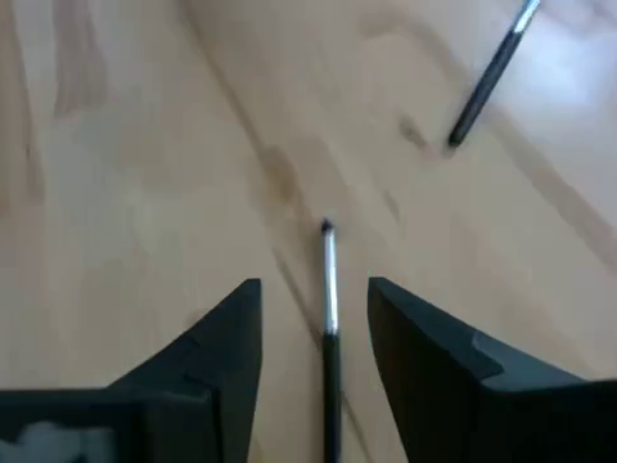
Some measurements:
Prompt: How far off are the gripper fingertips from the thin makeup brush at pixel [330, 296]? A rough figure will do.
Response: Roughly 6 cm.

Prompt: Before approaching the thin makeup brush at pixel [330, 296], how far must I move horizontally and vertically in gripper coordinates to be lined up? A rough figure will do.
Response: Right: 1 cm; down: 3 cm.

